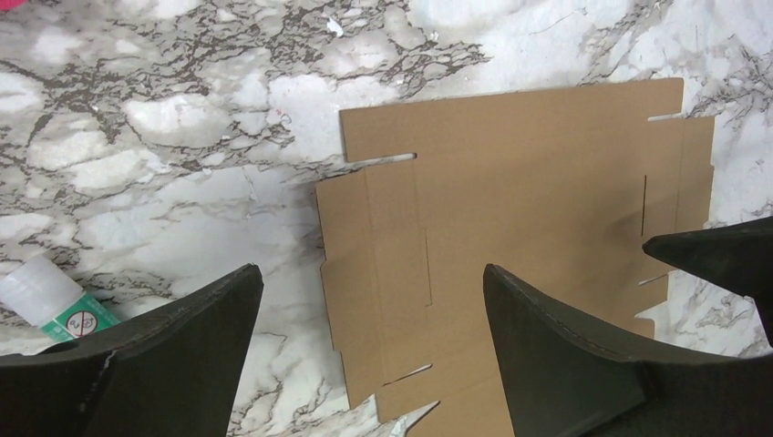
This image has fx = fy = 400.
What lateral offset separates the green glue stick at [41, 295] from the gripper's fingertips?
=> left 0.124 metres
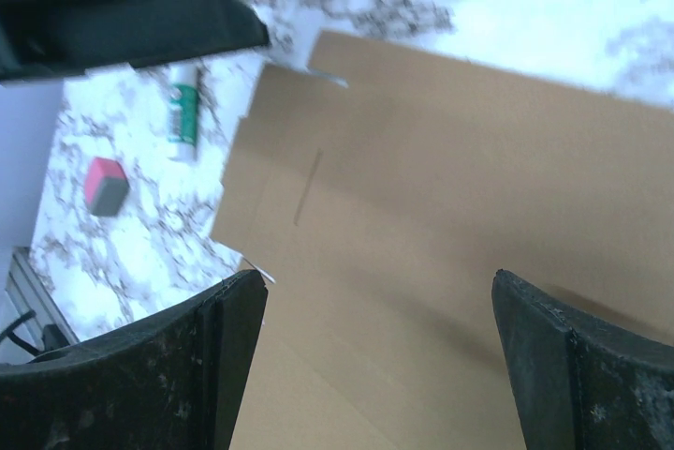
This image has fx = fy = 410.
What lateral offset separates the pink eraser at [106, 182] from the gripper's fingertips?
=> left 0.268 metres
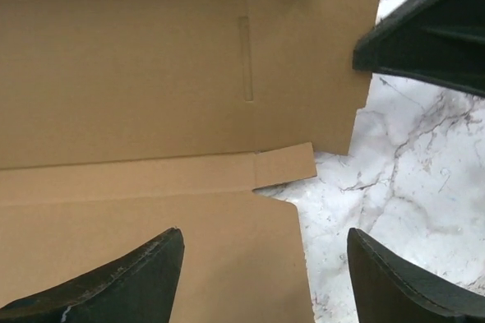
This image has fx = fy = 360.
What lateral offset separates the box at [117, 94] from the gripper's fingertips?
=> left 0.084 metres
